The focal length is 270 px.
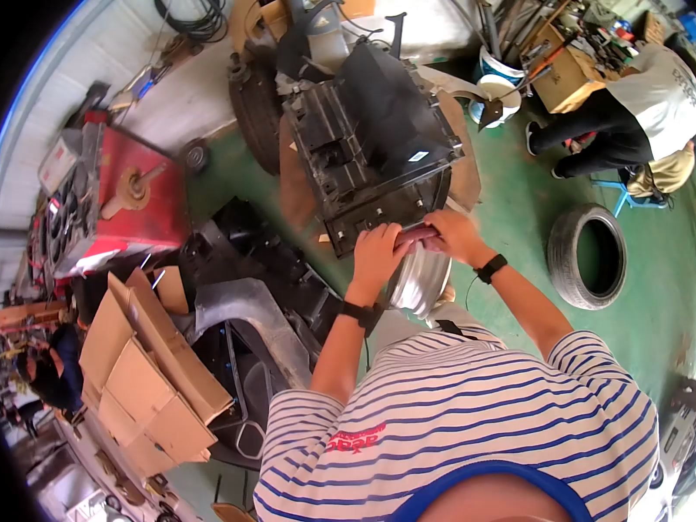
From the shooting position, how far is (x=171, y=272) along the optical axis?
4.004 feet

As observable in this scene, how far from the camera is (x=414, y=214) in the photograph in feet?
2.038

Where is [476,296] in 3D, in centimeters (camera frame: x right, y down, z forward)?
(73.0, 20.1, 140.1)

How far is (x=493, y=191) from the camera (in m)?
1.367

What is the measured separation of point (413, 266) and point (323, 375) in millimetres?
641

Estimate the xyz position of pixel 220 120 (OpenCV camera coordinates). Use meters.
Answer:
(-0.823, -0.885, 1.380)

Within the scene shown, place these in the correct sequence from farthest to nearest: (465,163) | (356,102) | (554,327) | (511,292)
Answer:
(465,163), (356,102), (511,292), (554,327)

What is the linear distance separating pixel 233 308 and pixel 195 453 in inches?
29.99

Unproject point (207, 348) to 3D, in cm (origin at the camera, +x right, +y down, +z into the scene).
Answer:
(-73.6, 42.8, 119.2)

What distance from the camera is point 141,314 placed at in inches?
34.54

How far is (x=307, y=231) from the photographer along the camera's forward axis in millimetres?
1384

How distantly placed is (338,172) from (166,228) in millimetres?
1180

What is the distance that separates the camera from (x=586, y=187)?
1.217 m

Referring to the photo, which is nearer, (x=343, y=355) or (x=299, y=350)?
(x=343, y=355)

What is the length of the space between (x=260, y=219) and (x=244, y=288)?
1.511ft

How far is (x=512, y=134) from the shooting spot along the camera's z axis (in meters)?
1.324

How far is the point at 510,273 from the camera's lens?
398 millimetres

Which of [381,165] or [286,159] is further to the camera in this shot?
[286,159]

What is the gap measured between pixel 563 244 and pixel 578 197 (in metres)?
0.455

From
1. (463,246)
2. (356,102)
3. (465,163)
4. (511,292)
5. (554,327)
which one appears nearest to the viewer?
(554,327)

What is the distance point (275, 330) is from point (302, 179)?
65.1 cm

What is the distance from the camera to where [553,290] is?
1171 mm
